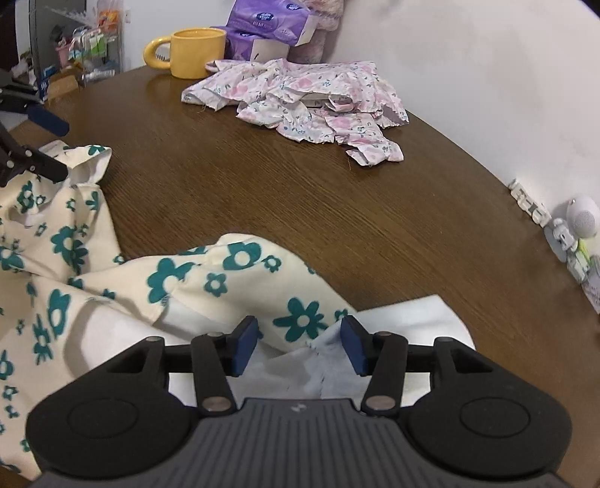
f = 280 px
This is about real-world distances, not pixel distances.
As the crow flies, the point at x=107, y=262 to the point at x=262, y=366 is fourteen centimetres.
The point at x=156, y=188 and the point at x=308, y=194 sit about fifteen centimetres from each other.
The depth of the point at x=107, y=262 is seventeen centimetres.
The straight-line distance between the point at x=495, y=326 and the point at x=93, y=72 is two hundred seven centimetres.
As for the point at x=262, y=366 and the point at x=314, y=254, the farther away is the point at x=314, y=254.
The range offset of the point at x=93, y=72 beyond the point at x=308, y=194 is eighty-one centimetres.
